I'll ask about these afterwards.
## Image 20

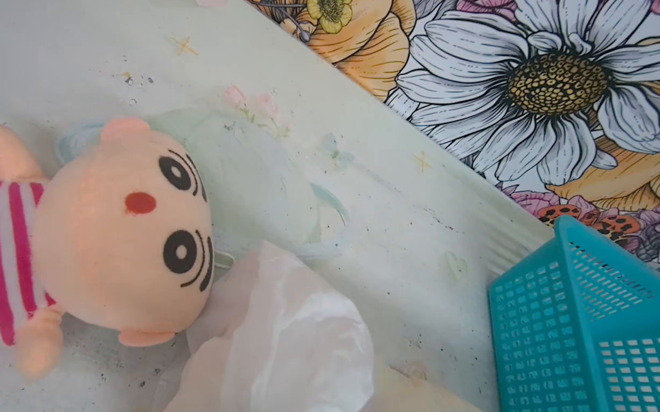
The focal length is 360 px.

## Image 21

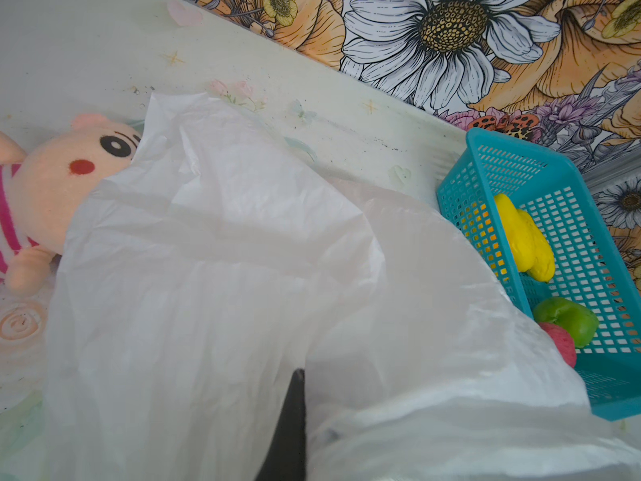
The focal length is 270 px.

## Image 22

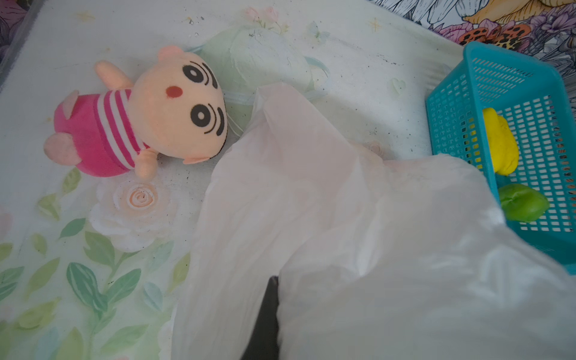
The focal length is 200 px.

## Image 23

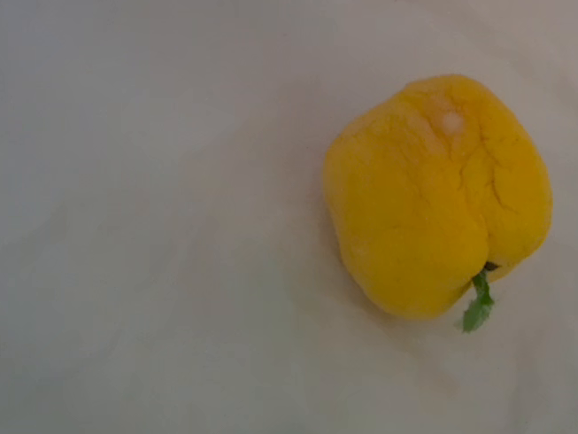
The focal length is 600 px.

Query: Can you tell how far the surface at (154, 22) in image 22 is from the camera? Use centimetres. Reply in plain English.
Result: That's 30.9 centimeters.
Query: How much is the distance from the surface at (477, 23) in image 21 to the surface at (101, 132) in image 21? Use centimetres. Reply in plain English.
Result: Best guess: 54.5 centimeters.
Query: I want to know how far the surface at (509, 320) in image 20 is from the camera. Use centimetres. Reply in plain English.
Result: It's 44.4 centimeters away.
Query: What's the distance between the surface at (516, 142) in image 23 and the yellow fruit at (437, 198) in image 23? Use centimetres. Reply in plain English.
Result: Somewhere around 3.3 centimeters.
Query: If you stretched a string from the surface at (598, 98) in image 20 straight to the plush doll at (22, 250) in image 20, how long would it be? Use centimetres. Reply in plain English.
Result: I'd say 61.4 centimeters.
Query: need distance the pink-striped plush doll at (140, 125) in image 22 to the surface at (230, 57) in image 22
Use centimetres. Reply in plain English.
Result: I'd say 19.4 centimeters.
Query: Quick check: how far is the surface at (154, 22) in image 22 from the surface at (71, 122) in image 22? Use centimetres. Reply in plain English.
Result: 19.8 centimeters or so.
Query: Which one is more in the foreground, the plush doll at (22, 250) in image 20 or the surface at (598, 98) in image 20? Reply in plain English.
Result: the plush doll at (22, 250) in image 20
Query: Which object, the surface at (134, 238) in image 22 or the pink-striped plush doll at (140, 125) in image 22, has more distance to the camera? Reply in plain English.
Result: The surface at (134, 238) in image 22 is further away.
